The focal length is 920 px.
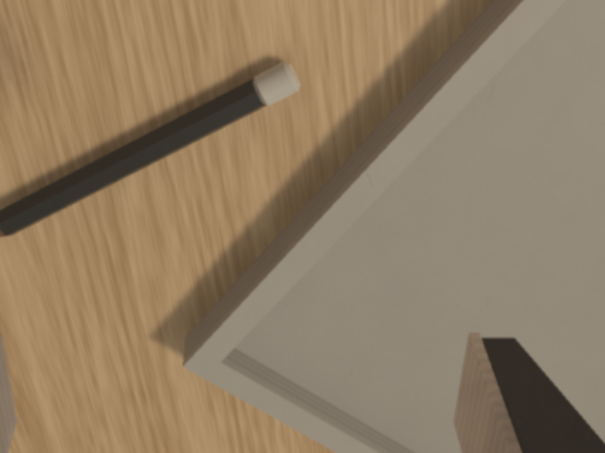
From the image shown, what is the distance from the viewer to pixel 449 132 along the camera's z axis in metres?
0.237

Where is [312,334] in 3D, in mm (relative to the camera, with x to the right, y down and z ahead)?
(3, 32, 269)

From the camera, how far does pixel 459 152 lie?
240 mm

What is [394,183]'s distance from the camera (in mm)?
243

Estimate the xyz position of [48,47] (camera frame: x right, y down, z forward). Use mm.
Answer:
(-62, -44, 220)

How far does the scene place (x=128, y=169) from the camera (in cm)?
23.1

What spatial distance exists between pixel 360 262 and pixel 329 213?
27mm

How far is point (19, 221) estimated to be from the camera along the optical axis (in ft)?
0.776

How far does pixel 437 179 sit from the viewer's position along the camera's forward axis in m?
0.244

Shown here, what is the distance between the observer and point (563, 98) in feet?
0.767

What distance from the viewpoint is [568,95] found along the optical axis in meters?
0.234

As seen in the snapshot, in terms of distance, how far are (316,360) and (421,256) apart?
4.6 cm

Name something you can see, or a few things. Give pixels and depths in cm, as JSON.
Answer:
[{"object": "tray", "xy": [580, 203], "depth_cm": 25.1}, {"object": "pencil", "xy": [143, 152], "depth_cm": 22.8}]
